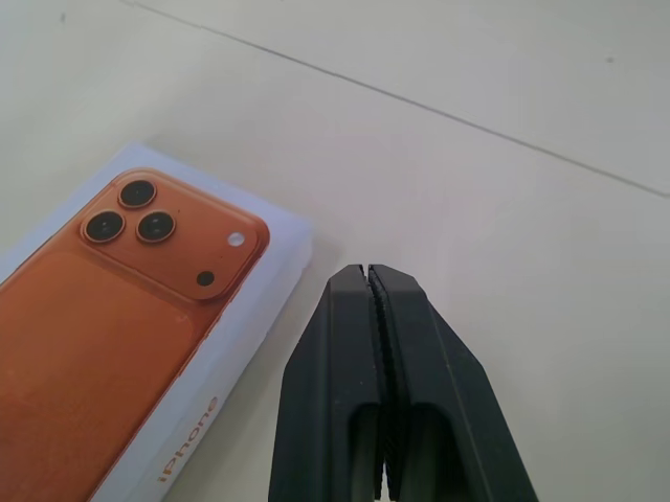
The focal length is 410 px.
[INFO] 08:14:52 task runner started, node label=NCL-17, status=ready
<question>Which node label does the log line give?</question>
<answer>NCL-17</answer>
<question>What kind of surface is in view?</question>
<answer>It is a plain, pale, smooth surface with a thin dark line across it.</answer>
<question>I want to know how far point (302,78) is from the camera. In mm, please. Number only.</question>
<answer>230</answer>
<question>Is the spot @ (137,346) more than 220 mm from where the picture was taken? Answer yes or no.</question>
<answer>No</answer>
<question>How much distance separates the camera from point (216,318)? In mm, please. Number only.</question>
<answer>128</answer>
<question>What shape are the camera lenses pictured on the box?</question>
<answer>Round, like circles</answer>
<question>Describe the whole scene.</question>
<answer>A white box with a picture of an orange phone on it lies at the left of a plain, pale surface. The dark jaws of a gripper reach up from the bottom of the view, and a thin dark line runs across the surface near the top.</answer>
<question>Give the depth of point (486,130) relative to the camera. In mm, please. Number only.</question>
<answer>218</answer>
